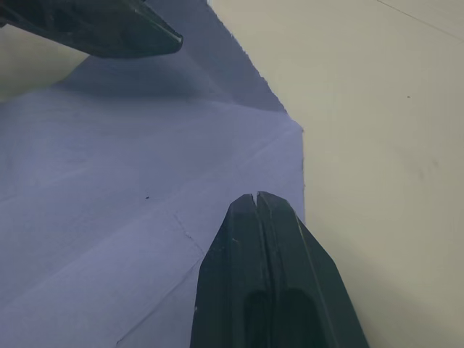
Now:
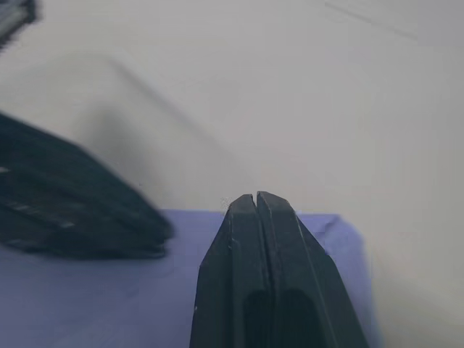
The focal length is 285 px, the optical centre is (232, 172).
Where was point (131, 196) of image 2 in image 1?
moved
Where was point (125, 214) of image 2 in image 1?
moved
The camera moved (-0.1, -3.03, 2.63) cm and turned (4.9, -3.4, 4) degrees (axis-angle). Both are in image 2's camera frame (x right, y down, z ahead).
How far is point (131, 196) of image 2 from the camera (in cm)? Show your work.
Same point in image 1: it moved, so can't triangulate
Estimated depth ≈ 8.8 cm
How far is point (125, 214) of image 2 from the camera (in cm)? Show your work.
Same point in image 1: it moved, so can't triangulate
Estimated depth ≈ 8.3 cm
